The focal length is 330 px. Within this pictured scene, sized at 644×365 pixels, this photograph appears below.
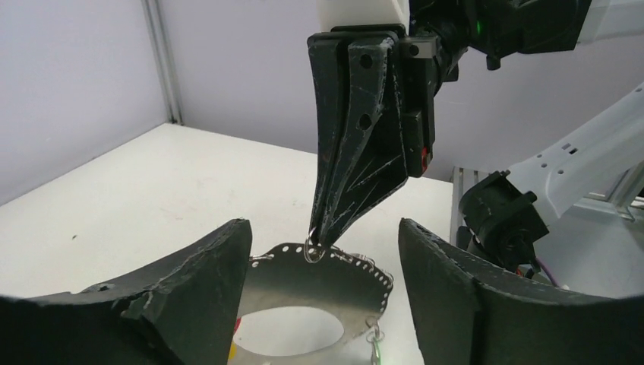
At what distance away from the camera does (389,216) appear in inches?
21.41

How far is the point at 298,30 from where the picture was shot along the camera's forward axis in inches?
25.68

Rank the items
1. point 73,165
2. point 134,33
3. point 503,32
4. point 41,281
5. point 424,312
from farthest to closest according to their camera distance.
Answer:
point 134,33, point 73,165, point 41,281, point 503,32, point 424,312

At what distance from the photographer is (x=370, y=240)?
19.50 inches

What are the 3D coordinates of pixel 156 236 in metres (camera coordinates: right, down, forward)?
(-0.250, 0.075, 0.482)

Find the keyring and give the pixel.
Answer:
(308,254)

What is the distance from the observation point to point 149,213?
0.520 metres

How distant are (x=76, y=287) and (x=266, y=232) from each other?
249 millimetres

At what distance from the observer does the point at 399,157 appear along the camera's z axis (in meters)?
0.220

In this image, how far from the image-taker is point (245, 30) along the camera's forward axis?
0.686 m

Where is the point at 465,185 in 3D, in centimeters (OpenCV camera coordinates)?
(27.1, -0.1, 64.0)

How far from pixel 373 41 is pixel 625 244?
579mm

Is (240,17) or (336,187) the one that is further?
(240,17)

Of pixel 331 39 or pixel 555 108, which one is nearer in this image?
pixel 331 39

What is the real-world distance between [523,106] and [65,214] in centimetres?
79.2

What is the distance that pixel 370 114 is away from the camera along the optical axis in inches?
7.40

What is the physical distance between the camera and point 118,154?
657mm

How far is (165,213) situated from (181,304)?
0.492m
